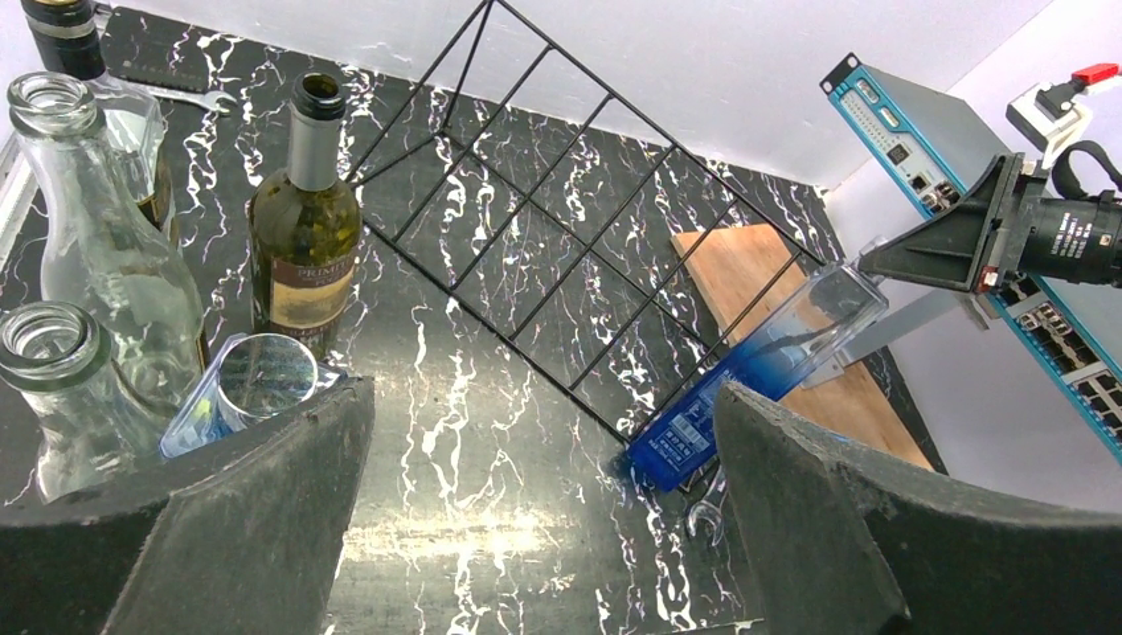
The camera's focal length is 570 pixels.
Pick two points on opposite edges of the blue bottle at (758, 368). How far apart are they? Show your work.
True span: about 28.4 cm
Opposite edges: (639, 469), (866, 278)
Span in pixels = sqrt((866 - 639)^2 + (469 - 278)^2) = 297 px
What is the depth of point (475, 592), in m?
0.487
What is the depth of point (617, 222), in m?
0.804
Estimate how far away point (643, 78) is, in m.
0.837
